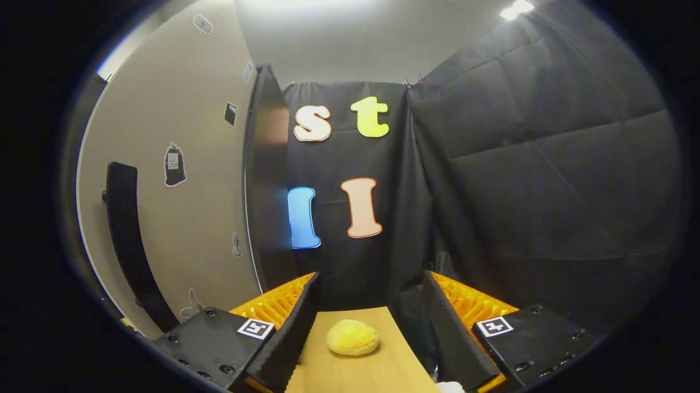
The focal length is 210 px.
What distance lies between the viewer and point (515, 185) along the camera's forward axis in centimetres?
42.7

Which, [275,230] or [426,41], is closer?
[275,230]

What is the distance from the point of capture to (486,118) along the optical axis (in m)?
0.496

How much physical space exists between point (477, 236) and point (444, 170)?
1.005 feet

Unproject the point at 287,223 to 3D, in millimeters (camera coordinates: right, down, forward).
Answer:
(-191, 93, 608)

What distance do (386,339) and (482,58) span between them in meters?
1.121

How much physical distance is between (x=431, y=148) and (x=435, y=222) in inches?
14.06

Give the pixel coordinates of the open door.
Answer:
(176, 209)

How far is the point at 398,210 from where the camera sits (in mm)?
904

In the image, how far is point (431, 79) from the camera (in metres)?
0.739

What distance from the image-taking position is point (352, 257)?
0.876 m

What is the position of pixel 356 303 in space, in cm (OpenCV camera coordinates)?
(1.6, 57.8, 86.7)

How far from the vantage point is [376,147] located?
92.3cm

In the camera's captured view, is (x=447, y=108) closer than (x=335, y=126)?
Yes

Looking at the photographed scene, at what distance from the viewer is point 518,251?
415 millimetres

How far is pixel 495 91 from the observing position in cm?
43.7

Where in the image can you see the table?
[357,384]

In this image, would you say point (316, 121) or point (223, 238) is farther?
point (316, 121)

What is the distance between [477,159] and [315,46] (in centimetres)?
112.6
